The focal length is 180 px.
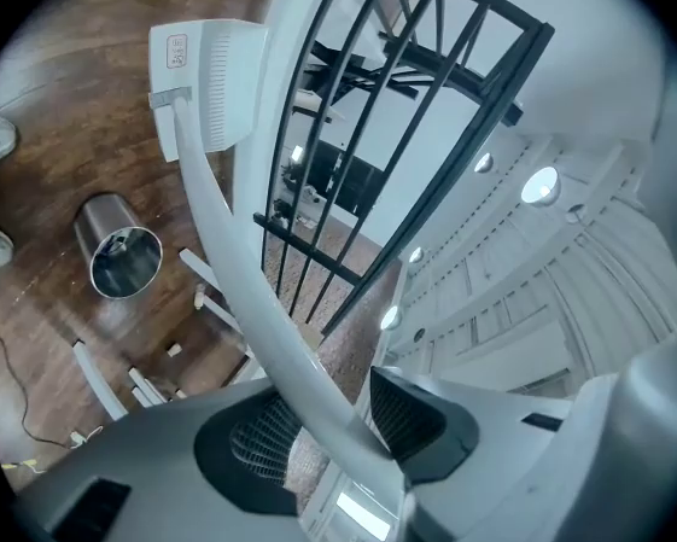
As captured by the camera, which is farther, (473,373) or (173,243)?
(473,373)

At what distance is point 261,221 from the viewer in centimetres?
111.5

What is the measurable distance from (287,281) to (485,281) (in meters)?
4.329

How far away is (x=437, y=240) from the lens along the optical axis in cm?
562.5

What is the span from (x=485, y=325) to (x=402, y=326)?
2.995 m

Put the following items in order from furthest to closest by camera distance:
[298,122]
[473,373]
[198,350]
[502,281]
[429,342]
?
1. [298,122]
2. [429,342]
3. [502,281]
4. [473,373]
5. [198,350]

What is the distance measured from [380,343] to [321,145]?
6279 millimetres

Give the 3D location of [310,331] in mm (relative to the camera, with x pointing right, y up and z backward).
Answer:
(-137, -295, -862)

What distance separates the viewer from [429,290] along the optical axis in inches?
191.76

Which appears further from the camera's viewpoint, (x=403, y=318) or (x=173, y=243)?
(x=403, y=318)

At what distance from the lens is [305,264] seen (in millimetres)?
1185

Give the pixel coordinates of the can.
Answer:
(122, 249)

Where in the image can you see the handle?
(257,285)

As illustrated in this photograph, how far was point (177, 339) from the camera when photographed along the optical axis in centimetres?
109.3

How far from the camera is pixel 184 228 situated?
77.6 cm

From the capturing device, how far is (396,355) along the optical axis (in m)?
4.255

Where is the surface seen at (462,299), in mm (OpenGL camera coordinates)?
(2475, -563, -3192)

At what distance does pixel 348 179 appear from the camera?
5.836 metres

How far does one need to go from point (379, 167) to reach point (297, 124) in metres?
2.551
